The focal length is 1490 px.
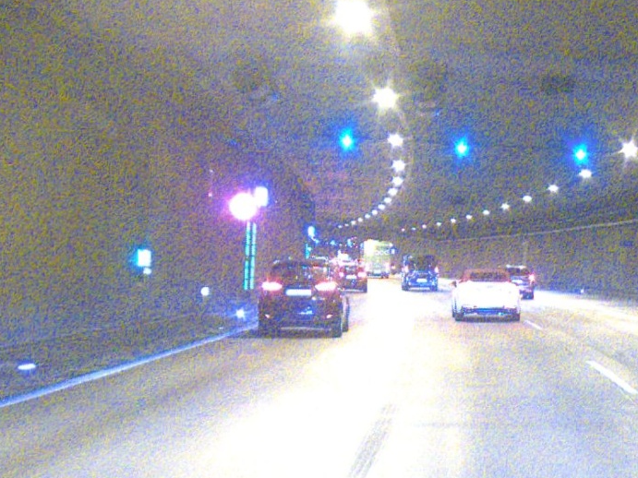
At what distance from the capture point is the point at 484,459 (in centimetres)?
1195

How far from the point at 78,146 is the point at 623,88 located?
1474cm

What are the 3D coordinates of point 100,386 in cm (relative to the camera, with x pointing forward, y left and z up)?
(1910, 266, -173)

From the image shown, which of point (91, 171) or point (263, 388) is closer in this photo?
point (263, 388)

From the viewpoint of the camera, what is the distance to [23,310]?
23287mm

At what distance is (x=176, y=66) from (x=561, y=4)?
1534cm

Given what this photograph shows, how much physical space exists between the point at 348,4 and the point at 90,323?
847 centimetres

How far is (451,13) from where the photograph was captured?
22.2 metres

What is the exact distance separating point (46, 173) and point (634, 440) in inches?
526

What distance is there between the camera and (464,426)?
46.6ft

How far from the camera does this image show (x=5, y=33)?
71.6ft

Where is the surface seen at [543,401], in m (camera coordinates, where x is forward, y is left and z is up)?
(16.87, -2.55, -1.77)

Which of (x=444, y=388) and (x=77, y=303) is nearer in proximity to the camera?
(x=444, y=388)

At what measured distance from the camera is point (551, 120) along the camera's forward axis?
41.0 meters

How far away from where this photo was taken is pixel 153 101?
32028 millimetres

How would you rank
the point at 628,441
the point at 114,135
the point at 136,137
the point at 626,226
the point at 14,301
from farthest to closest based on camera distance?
the point at 626,226 → the point at 136,137 → the point at 114,135 → the point at 14,301 → the point at 628,441

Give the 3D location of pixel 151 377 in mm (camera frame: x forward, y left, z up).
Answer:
(20611, 2205, -1778)

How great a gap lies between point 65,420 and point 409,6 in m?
9.45

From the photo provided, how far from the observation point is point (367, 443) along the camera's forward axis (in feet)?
42.6

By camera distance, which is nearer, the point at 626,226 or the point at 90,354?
the point at 90,354

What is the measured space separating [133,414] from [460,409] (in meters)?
3.37

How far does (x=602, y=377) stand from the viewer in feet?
66.7

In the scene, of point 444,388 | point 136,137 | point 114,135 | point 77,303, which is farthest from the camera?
point 136,137
